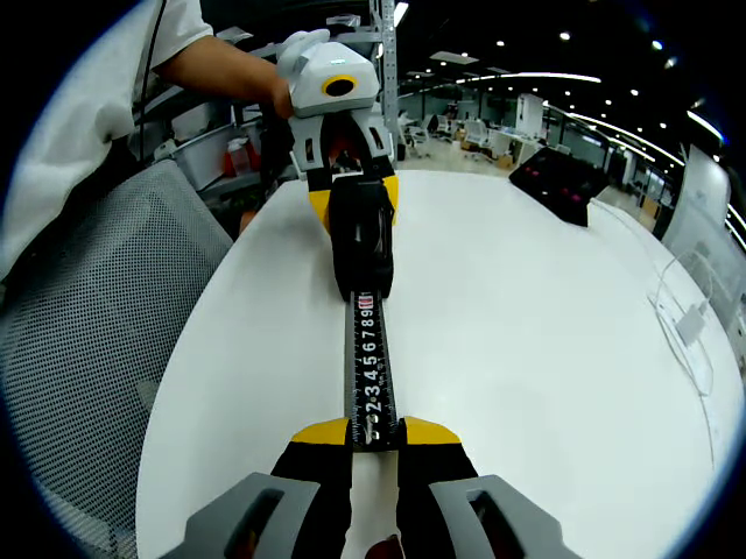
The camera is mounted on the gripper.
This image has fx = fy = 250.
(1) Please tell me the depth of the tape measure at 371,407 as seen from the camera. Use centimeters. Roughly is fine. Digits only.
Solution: 12
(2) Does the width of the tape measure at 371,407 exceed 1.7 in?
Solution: nope
